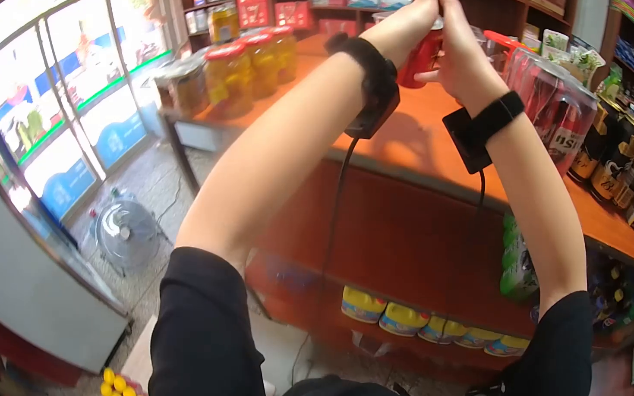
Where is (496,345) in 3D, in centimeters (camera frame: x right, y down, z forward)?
(64.1, 52.6, 67.7)

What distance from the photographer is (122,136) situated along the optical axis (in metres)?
2.387

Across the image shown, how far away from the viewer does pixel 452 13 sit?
7.05 inches

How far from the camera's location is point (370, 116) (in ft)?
0.762

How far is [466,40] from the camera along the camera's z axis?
0.175 meters

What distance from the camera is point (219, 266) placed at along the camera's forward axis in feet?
0.559

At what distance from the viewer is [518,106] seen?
0.169 metres

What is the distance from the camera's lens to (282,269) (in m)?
1.028

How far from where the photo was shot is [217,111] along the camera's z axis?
0.442m

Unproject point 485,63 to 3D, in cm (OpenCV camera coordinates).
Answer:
(14.4, -11.7, 17.2)

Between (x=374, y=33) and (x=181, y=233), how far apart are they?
0.720 ft

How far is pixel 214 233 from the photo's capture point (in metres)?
0.174

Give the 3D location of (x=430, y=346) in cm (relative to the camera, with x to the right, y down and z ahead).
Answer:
(51.2, 67.0, 98.6)
